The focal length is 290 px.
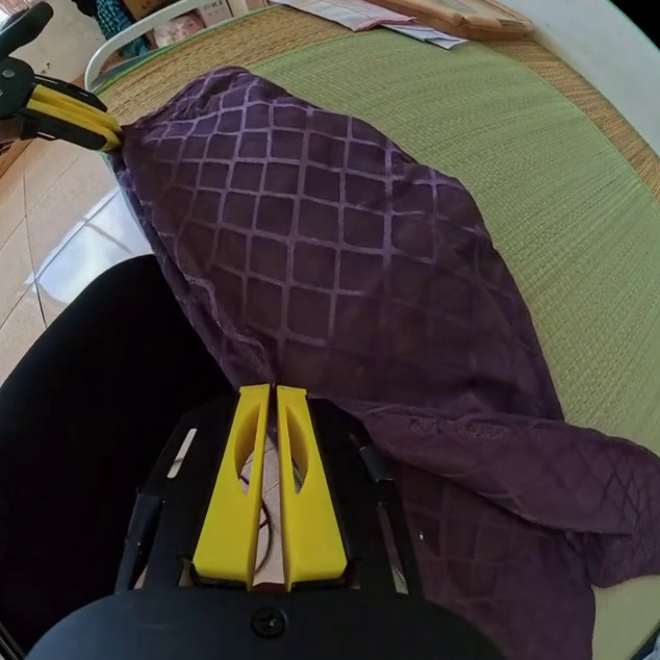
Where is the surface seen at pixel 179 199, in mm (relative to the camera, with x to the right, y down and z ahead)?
(-142, -140, 259)

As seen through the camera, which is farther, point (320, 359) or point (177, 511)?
point (320, 359)

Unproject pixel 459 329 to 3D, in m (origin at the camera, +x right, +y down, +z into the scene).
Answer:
(0.104, -0.004, 0.227)

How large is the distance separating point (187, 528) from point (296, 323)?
0.590ft

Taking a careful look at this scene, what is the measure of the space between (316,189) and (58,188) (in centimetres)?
171.6

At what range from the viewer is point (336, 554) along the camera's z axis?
0.054 m

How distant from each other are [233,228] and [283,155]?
101 mm

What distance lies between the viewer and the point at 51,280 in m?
0.913

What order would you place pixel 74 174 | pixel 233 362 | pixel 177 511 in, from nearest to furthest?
pixel 177 511, pixel 233 362, pixel 74 174

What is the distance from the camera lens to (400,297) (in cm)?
23.2

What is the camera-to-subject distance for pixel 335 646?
3.1cm

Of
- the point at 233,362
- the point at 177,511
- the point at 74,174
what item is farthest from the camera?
the point at 74,174

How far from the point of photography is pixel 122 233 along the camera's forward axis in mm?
966

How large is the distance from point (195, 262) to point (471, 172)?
306 millimetres

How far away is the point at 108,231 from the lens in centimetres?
97.0

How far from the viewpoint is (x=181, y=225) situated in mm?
250

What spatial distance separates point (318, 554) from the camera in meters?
0.053

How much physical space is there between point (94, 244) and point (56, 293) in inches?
10.79

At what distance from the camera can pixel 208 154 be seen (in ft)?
0.921

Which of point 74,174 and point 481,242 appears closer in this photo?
point 481,242

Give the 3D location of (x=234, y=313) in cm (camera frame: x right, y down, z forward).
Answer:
(-7.5, -1.5, 22.5)

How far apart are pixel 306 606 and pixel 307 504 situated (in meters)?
0.029

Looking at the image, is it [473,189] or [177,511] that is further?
[473,189]
